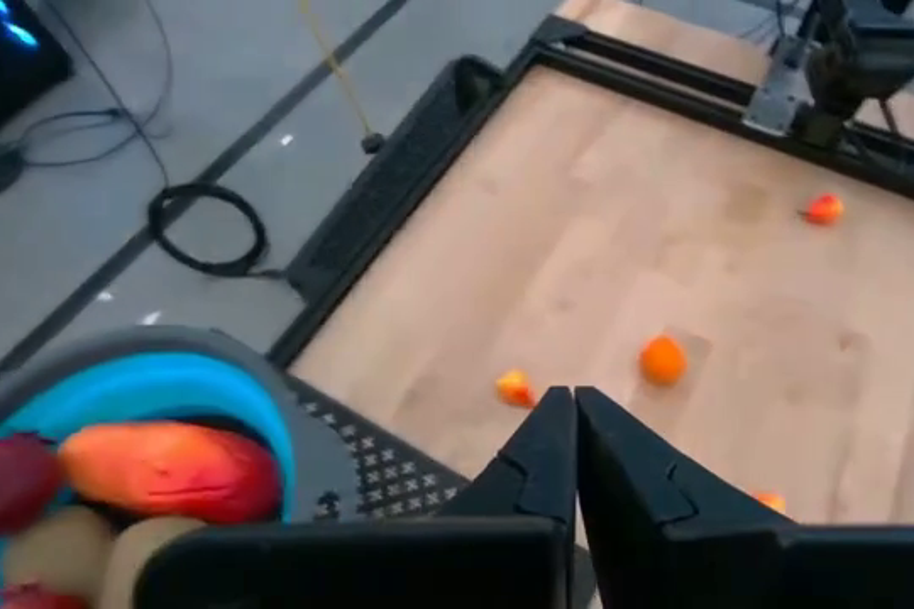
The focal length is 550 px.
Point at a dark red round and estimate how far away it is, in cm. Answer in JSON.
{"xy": [7, 476], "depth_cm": 27.7}
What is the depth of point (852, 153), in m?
0.634
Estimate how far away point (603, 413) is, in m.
0.092
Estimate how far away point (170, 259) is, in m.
1.608
